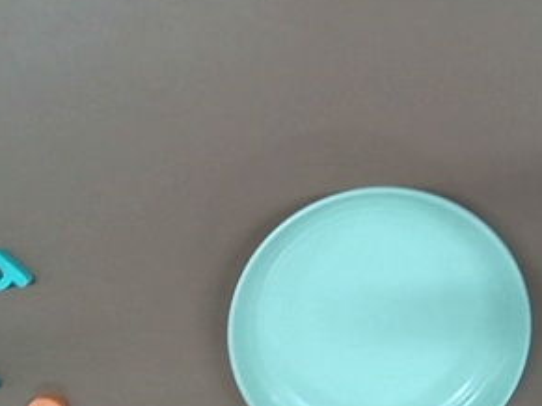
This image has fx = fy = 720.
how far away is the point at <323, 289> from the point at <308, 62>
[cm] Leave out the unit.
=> 14.9
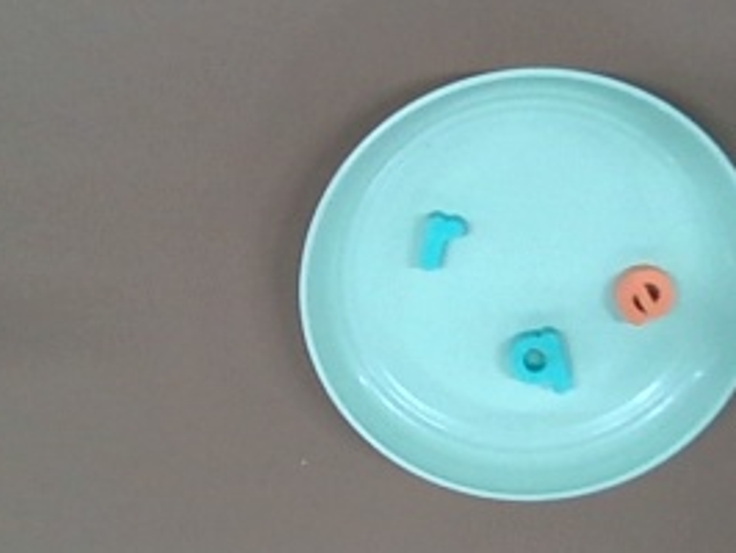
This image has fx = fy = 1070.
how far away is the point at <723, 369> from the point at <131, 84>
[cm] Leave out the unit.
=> 28.5
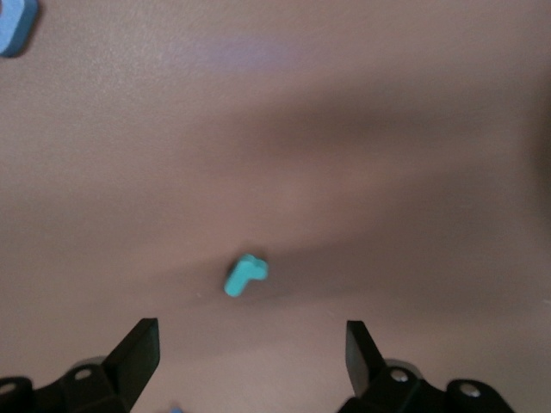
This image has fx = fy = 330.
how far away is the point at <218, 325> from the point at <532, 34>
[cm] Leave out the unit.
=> 22.2
